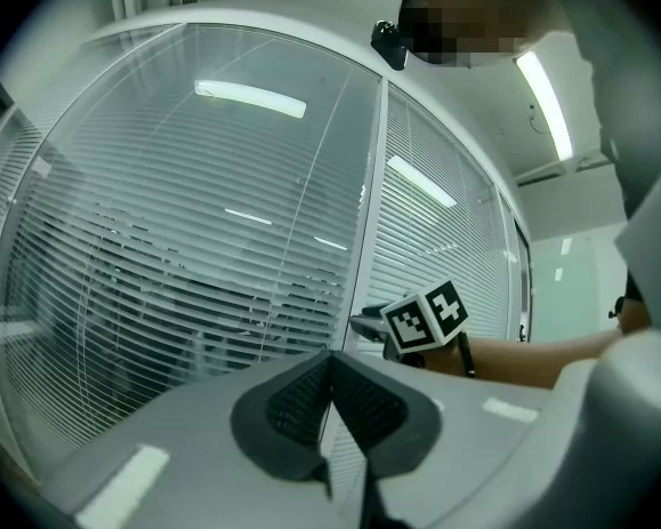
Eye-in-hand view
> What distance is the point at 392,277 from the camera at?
43.5 centimetres or so.
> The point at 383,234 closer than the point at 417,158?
yes
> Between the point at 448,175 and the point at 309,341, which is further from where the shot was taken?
The point at 448,175, by depth.
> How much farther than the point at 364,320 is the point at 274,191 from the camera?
My estimate is 5.9 centimetres.
